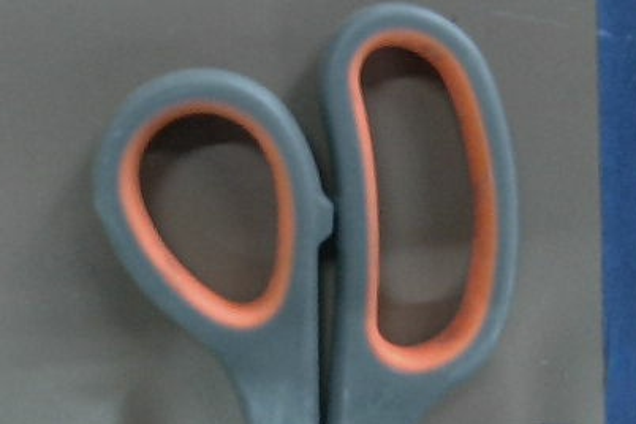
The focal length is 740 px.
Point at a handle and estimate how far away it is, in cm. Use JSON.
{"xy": [385, 383], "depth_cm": 14.3}
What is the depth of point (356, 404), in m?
0.142
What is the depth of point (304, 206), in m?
0.141
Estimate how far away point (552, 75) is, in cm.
14.7
